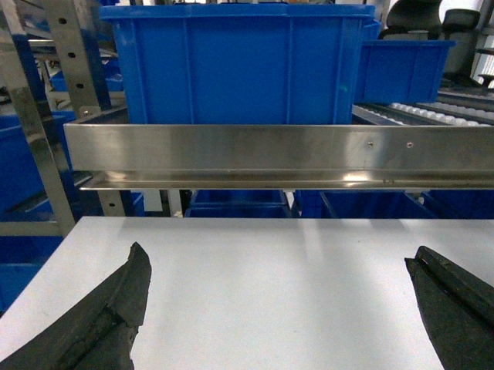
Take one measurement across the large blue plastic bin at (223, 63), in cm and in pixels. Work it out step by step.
True size ≈ 32.3 cm
Edge pixels: (120, 63), (357, 63)
Size in the image = 357 − 120 = 237 px
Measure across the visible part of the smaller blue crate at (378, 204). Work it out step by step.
True size ≈ 36.4 cm
Edge pixels: (323, 204), (422, 205)
Size in the image = √((422 − 323)² + (205 − 204)²) = 99 px
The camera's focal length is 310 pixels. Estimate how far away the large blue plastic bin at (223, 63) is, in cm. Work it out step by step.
Distance from the camera = focal length × true size ÷ size in the image = 310 × 32.3 ÷ 237 = 42.2 cm
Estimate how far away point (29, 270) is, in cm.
87.1
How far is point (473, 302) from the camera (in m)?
0.077
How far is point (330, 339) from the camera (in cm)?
35.4
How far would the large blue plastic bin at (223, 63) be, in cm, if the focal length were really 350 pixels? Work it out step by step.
Distance from the camera = focal length × true size ÷ size in the image = 350 × 32.3 ÷ 237 = 47.7 cm
